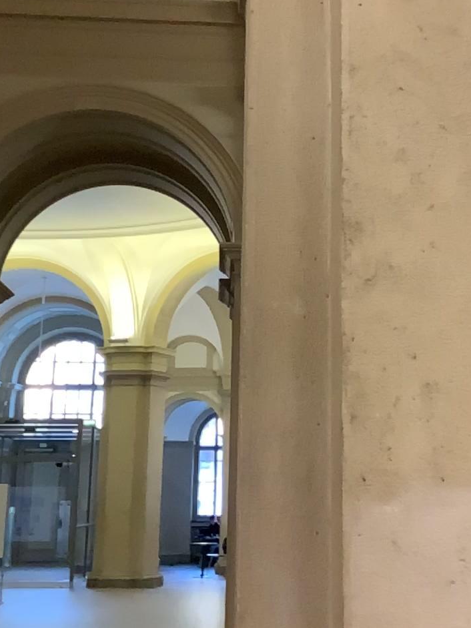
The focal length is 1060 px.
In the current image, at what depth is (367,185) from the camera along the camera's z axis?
2036mm

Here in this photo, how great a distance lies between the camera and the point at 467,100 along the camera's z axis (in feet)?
6.77

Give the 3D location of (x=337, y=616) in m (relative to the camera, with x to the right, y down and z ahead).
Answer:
(0.19, 0.57, 2.04)

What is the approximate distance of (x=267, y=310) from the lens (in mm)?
2168

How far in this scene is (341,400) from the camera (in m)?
2.04

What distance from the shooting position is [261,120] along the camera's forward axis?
224 centimetres

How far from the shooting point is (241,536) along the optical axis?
2.09 meters

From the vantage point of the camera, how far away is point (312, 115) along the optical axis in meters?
2.26

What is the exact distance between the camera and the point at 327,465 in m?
2.13

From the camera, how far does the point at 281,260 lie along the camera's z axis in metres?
2.19
